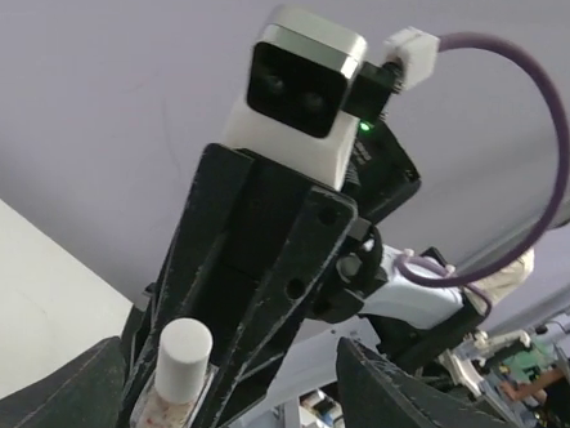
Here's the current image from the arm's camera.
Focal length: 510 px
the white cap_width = 16 mm.
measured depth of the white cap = 154 mm.
